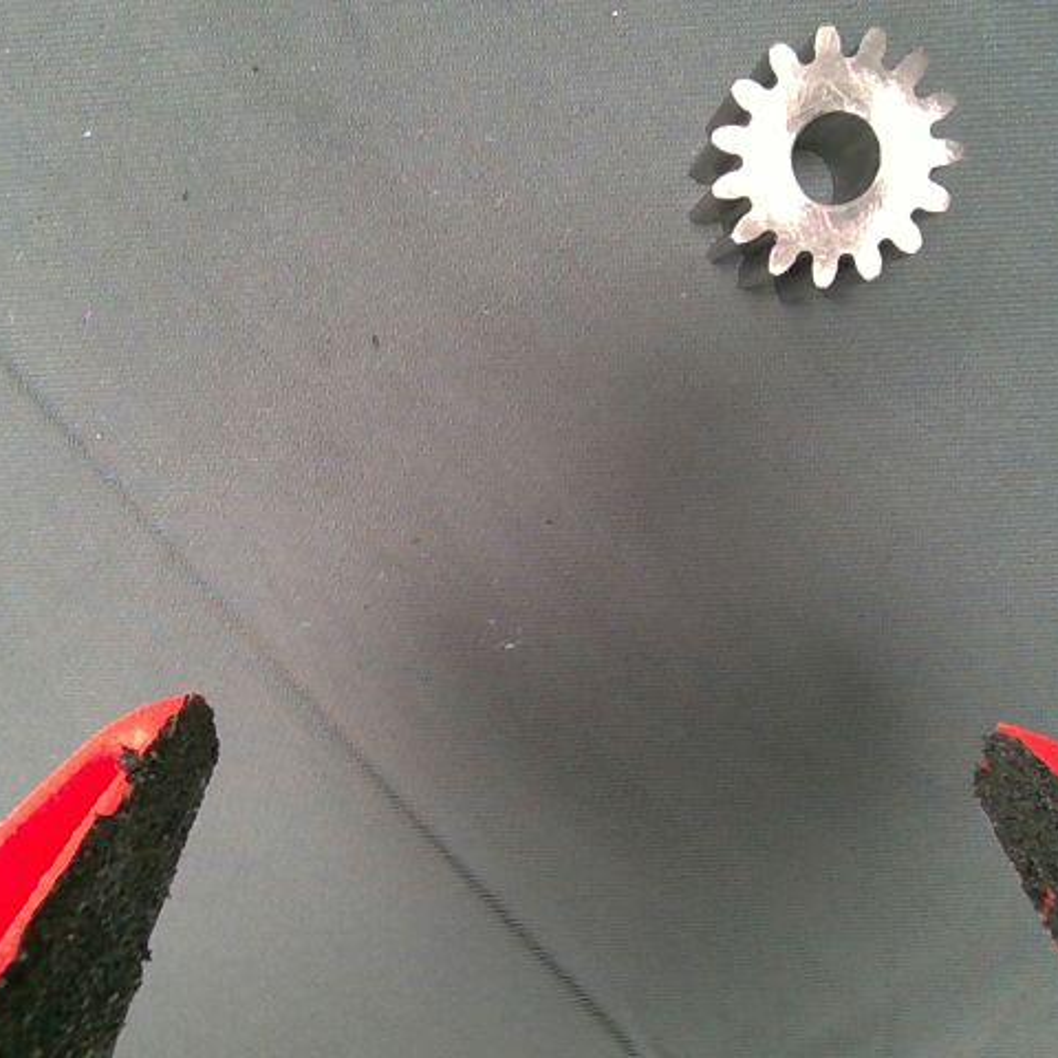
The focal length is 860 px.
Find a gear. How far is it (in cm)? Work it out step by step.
Pixel: (849, 87)
Edges: (749, 243), (925, 67)
Apparent span = sqrt((925 - 749)^2 + (243 - 67)^2) = 249 px
Physical span: about 3.9 cm
Distance = focal length * physical span / apparent span = 860 * 3.9 / 249 = 13.5 cm
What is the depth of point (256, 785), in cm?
19.4
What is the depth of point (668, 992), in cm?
20.0
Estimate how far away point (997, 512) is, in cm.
17.8
